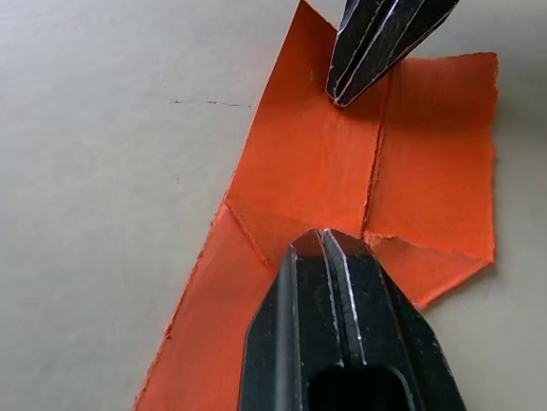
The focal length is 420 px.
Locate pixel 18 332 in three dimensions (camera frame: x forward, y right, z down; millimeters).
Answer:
(85, -52, 26)

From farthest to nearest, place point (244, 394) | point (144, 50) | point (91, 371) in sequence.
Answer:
point (144, 50) > point (91, 371) > point (244, 394)

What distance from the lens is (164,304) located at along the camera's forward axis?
89 mm

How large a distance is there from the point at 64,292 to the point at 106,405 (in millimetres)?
26

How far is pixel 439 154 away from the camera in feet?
0.39

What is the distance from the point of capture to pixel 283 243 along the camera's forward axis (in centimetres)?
10.1

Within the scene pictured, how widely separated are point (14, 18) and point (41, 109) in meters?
0.05

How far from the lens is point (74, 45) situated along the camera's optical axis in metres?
0.14

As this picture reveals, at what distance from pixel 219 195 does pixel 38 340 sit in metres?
0.05

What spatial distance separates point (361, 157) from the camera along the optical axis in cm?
11.9

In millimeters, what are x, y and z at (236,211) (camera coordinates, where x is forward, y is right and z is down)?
(104, -9, 1)

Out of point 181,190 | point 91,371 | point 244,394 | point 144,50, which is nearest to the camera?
point 244,394

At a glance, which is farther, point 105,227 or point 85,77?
point 85,77

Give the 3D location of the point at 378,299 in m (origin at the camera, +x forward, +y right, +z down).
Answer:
(0.065, 0.017, 0.015)

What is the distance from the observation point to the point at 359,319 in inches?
2.43

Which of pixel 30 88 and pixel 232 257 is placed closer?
pixel 232 257

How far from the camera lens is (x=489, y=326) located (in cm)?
9.0

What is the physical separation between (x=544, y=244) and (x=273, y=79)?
0.285ft

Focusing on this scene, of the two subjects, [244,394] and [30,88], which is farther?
[30,88]

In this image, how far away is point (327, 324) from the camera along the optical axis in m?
0.06

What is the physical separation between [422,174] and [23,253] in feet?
0.34

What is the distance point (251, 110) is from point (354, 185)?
0.04m

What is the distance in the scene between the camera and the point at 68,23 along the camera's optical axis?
0.476 feet
